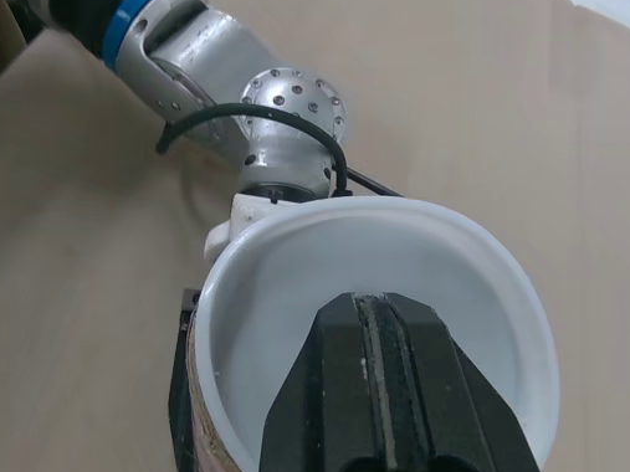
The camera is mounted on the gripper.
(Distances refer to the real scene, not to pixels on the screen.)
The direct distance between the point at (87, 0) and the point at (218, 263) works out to twenty-three centimetres.
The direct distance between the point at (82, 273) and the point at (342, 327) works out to twenty-two centimetres.
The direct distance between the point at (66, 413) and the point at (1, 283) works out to seven centimetres.
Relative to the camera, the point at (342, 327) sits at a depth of eight centimetres.
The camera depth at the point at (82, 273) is twenty-six centimetres.
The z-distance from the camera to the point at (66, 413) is twenty-two centimetres.
